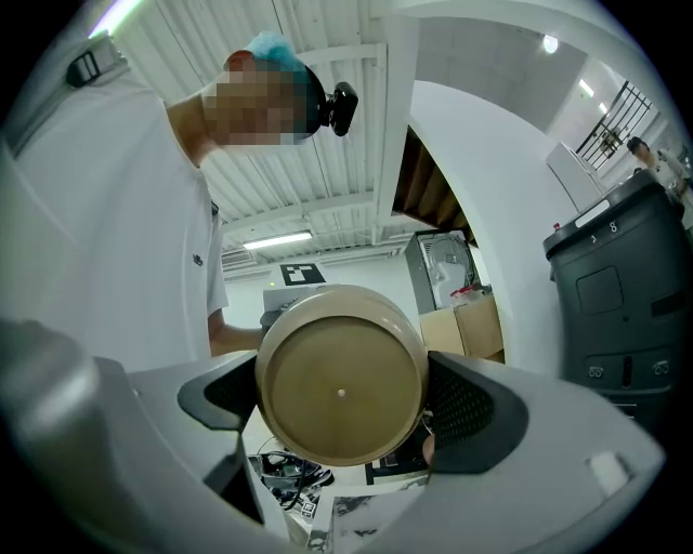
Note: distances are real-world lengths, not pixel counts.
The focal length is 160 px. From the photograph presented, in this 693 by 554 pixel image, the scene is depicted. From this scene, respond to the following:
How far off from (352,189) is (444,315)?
2.007m

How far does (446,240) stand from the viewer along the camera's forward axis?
1.513 meters

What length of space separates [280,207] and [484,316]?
2.687m

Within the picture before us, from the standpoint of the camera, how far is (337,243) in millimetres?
3478

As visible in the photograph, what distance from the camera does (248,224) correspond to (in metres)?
2.372

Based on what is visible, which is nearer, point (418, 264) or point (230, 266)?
point (418, 264)

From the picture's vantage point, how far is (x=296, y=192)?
6.574 ft

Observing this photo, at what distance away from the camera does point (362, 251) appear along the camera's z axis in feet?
11.000

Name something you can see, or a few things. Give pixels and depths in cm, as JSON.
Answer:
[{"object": "bowl", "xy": [340, 372], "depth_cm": 8.2}]

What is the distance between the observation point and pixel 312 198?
2.204 metres

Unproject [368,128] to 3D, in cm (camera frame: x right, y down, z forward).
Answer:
(22.4, -145.4, 129.8)

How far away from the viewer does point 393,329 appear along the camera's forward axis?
79 millimetres

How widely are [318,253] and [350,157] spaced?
7.396 ft

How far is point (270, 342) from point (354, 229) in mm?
3089

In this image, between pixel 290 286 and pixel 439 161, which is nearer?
pixel 290 286

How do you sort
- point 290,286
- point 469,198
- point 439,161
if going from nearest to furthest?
1. point 290,286
2. point 469,198
3. point 439,161

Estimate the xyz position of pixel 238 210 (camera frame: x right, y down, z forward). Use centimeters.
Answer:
(-168.8, -101.0, 221.3)

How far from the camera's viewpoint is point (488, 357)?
544 mm
